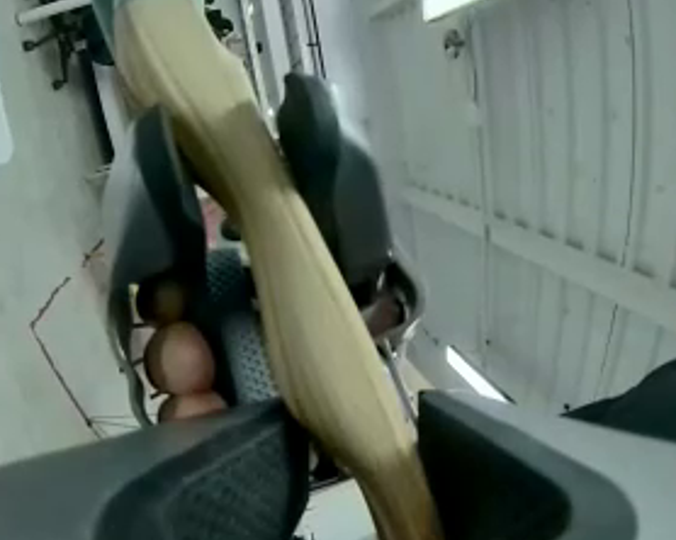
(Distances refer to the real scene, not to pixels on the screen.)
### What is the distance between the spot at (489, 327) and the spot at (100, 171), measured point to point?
Approximately 349.7 cm.

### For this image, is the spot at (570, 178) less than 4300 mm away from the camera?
Yep.

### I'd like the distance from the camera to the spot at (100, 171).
Approximately 240.5 cm.

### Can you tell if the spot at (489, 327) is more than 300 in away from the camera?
Nope.

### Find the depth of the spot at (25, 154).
Approximately 154.8 cm.

